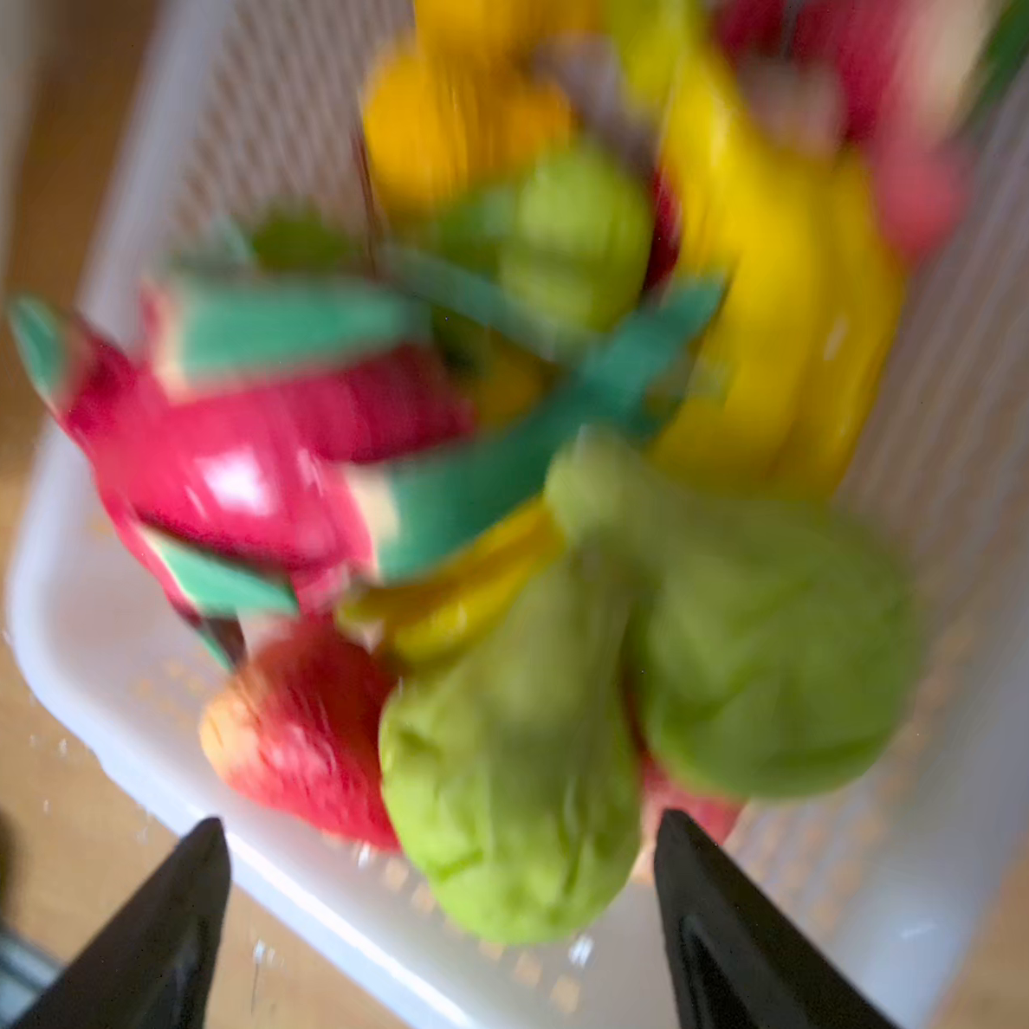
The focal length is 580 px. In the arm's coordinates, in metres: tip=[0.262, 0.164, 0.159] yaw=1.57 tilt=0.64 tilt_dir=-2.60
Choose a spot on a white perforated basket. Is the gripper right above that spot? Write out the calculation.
White perforated basket: at (90, 630)
Going straight down, the gripper lands at: (472, 791)
Error right in the image ≈ -0.150 m
Error up in the image ≈ 0.020 m
Image right, in the arm's axes = (cos(yaw), sin(yaw)) = (cos(1.57), sin(1.57)) = (0.001, 1.000)
Image up, in the arm's axes = (-sin(yaw), cos(yaw)) = (-1.000, 0.001)
Move = error right · image right + error up · image up = -0.150 · (0.001, 1.000) + 0.020 · (-1.000, 0.001) = (-0.020, -0.150) m
Goal = tip + move = (0.262, 0.164) + (-0.020, -0.150) = (0.242, 0.014) m
Length of the move = √((-0.020)² + (-0.150)²) = 0.151 m
Lined up (within 0.02 m)? 0.151 ≥ 0.02, so no
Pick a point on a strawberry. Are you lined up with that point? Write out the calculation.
Strawberry: at (307, 720)
Going straight down, the gripper lands at: (472, 791)
Error right in the image ≈ -0.053 m
Error up in the image ≈ 0.003 m
Image right, in the arm's axes = (cos(yaw), sin(yaw)) = (cos(1.57), sin(1.57)) = (0.001, 1.000)
Image up, in the arm's axes = (-sin(yaw), cos(yaw)) = (-1.000, 0.001)
Move = error right · image right + error up · image up = -0.053 · (0.001, 1.000) + 0.003 · (-1.000, 0.001) = (-0.003, -0.053) m
Goal = tip + move = (0.262, 0.164) + (-0.003, -0.053) = (0.259, 0.111) m
Length of the move = √((-0.003)² + (-0.053)²) = 0.053 m
Lined up (within 0.02 m)? 0.053 ≥ 0.02, so no
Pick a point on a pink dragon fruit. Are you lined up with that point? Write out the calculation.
Pink dragon fruit: at (243, 469)
Going straight down, the gripper lands at: (472, 791)
Error right in the image ≈ -0.056 m
Error up in the image ≈ 0.063 m
Image right, in the arm's axes = (cos(yaw), sin(yaw)) = (cos(1.57), sin(1.57)) = (0.001, 1.000)
Image up, in the arm's axes = (-sin(yaw), cos(yaw)) = (-1.000, 0.001)
Move = error right · image right + error up · image up = -0.056 · (0.001, 1.000) + 0.063 · (-1.000, 0.001) = (-0.063, -0.056) m
Goal = tip + move = (0.262, 0.164) + (-0.063, -0.056) = (0.199, 0.108) m
Length of the move = √((-0.063)² + (-0.056)²) = 0.084 m
Lined up (within 0.02 m)? 0.084 ≥ 0.02, so no
